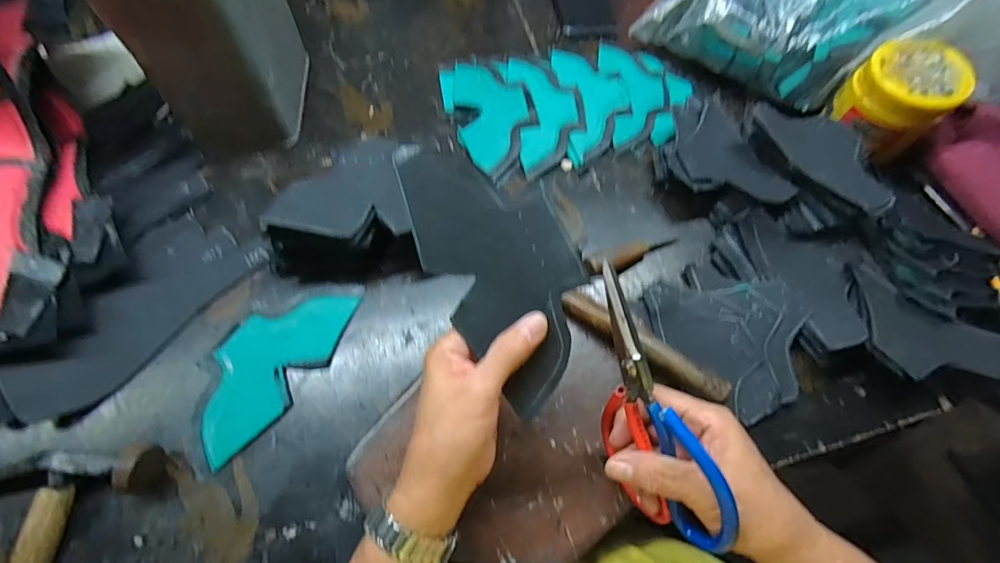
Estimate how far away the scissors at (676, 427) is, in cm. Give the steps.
Edge pixels: (601, 268), (738, 533)
Real size parallel to the image plane ≈ 19.0 cm
Size in the image = √((738 − 601)² + (533 − 268)²) = 298 px
Focal length ≈ 450 px
Distance = focal length × real size ÷ size in the image = 450 × 19.0 ÷ 298 = 28.7 cm
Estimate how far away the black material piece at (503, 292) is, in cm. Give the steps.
Edge pixels: (415, 153), (550, 393)
Real size parallel to the image plane ≈ 17.5 cm
Size in the image = √((550 − 415)² + (393 − 153)²) = 275 px
Distance = focal length × real size ÷ size in the image = 450 × 17.5 ÷ 275 = 28.6 cm
